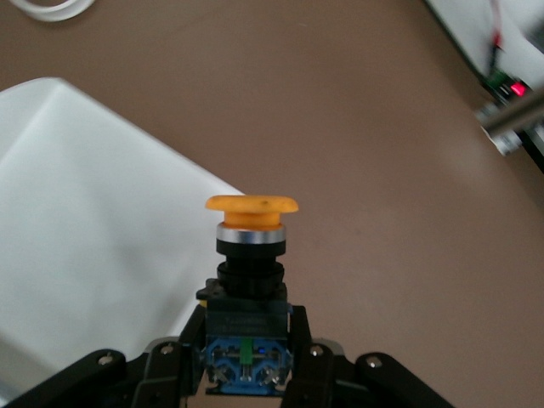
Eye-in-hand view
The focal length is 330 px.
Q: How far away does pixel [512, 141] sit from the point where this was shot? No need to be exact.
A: ~20 inches
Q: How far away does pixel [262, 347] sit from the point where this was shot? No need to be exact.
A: ~5 inches
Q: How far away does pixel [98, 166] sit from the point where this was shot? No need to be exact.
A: ~13 inches
